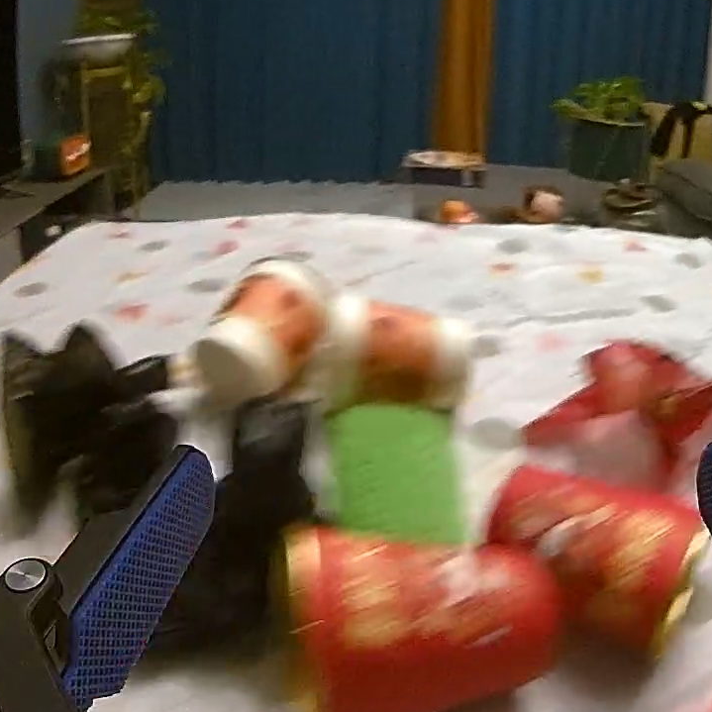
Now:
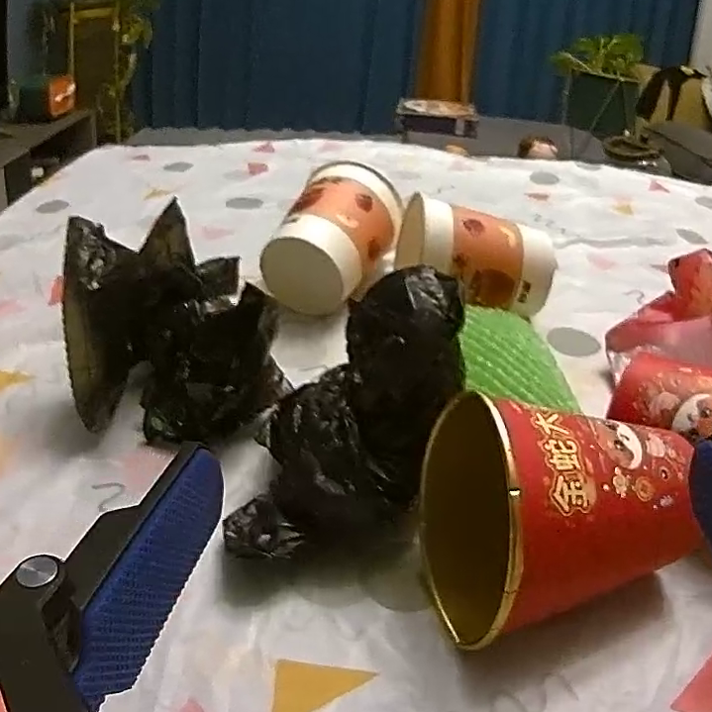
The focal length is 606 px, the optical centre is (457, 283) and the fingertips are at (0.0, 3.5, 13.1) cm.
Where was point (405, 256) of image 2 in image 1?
[324, 354]
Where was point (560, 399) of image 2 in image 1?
[439, 511]
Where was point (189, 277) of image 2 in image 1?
[111, 383]
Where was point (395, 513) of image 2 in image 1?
[257, 615]
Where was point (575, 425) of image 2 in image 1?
[403, 557]
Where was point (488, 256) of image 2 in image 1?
[397, 357]
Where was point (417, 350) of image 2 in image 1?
[263, 478]
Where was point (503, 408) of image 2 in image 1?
[324, 542]
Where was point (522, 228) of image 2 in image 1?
[443, 320]
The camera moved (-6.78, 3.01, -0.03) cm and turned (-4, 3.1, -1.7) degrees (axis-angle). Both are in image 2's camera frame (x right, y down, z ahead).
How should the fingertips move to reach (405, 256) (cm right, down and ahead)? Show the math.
Match in image 1: (324, 354)
Lens distortion: small
Corrected for the turn = (324, 354) rotated by (4, -3.1, 1.7) degrees = (289, 308)
Shift in x = 289 - 405 = -116 px
Pixels from centre = 289 - 457 = -168 px
Depth = (focal length * move right - pixels from centre * move ahead) / shift = (606 * (-6.78) - (-168) * (-0.03)) / (-116) = (-4108.68 - 5.04) / (-116) = -4113.72 / (-116) = 35.5 cm
Right of the camera = (x - centre x) * depth / focal length = (405 - 457) * 35.5 / 606 = -3.0 cm
Down from the camera = (y - centre y) * depth / focal length = (256 - 283) * 35.5 / 606 = -1.6 cm
Offset = (right, down, depth) - fingertips = (-3.0, -1.6, 35.5) - (0.0, 3.5, 13.1) = (-3.0, -5.1, 22.4) cm
Between the fingers? no
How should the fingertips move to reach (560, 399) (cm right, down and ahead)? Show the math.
Match in image 1: (439, 511)
Lens distortion: small
Corrected for the turn = (439, 511) rotated by (4, -3.1, 1.7) degrees = (401, 463)
Shift in x = 401 - 560 = -159 px
Pixels from centre = 401 - 457 = -56 px
Depth = (focal length * move right - pixels from centre * move ahead) / shift = (606 * (-6.78) - (-56) * (-0.03)) / (-159) = (-4108.68 - 1.68) / (-159) = -4110.36 / (-159) = 25.9 cm
Right of the camera = (x - centre x) * depth / focal length = (560 - 457) * 25.9 / 606 = 4.4 cm
Down from the camera = (y - centre y) * depth / focal length = (399 - 283) * 25.9 / 606 = 5.0 cm
Offset = (right, down, depth) - fingertips = (4.4, 5.0, 25.9) - (0.0, 3.5, 13.1) = (4.4, 1.5, 12.8) cm
Between the fingers? no
